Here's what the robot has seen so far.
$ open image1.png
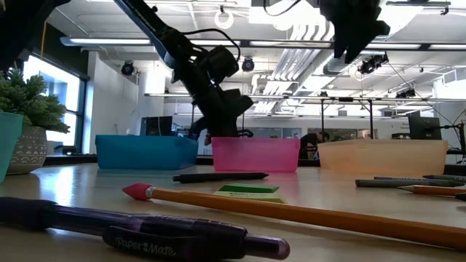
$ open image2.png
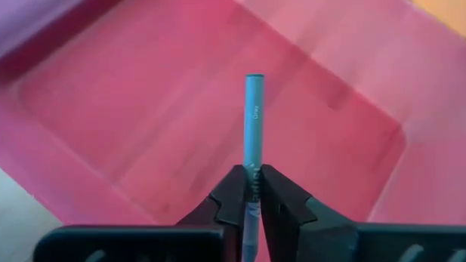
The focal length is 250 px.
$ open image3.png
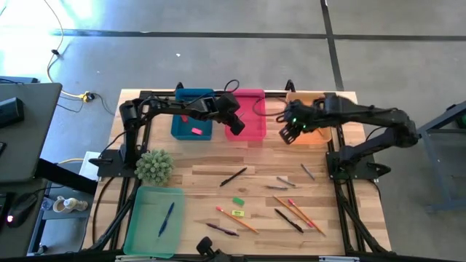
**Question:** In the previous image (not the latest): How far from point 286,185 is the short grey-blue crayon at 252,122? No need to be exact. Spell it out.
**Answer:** Twenty-eight millimetres

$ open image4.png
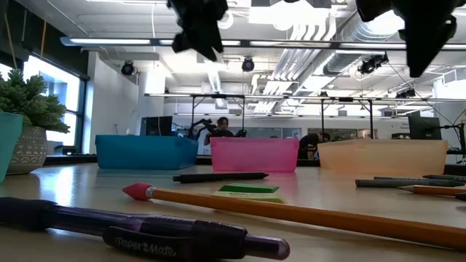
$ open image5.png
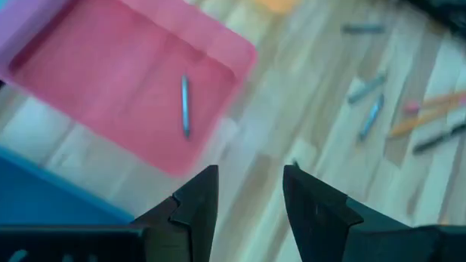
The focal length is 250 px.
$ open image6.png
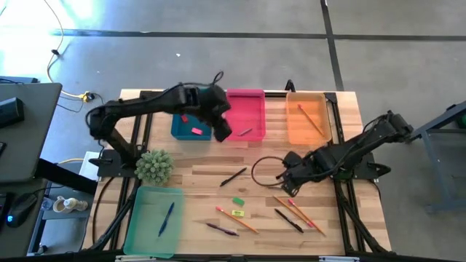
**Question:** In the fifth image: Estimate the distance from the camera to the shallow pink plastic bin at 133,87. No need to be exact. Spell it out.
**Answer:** Three hundred twenty-eight millimetres

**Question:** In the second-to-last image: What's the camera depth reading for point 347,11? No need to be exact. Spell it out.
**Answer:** Four hundred twenty-five millimetres

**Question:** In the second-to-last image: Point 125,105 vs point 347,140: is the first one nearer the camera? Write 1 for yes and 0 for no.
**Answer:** 1

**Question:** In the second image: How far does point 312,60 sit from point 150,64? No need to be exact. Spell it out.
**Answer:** One hundred twenty-four millimetres

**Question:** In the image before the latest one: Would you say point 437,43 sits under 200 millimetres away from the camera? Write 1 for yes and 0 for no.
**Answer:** 0

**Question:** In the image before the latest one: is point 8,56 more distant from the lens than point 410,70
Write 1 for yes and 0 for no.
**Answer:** 0

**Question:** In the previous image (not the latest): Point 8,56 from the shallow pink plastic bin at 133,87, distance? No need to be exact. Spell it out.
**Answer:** One hundred forty-one millimetres

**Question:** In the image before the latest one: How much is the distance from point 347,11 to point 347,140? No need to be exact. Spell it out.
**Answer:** Two hundred twenty-eight millimetres

